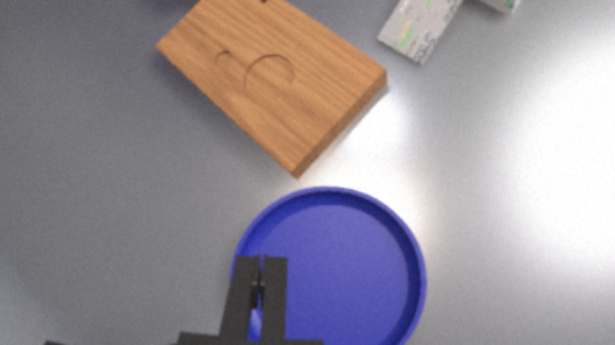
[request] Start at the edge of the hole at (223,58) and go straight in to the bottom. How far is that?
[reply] 0.3 cm.
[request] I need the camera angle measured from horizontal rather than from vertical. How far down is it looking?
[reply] 71 deg.
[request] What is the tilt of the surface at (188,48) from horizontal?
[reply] 0 deg.
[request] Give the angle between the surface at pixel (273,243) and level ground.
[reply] 1 deg.
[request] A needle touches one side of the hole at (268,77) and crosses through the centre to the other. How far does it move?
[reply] 4.2 cm.
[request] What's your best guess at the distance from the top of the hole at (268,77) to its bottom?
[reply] 0.4 cm.
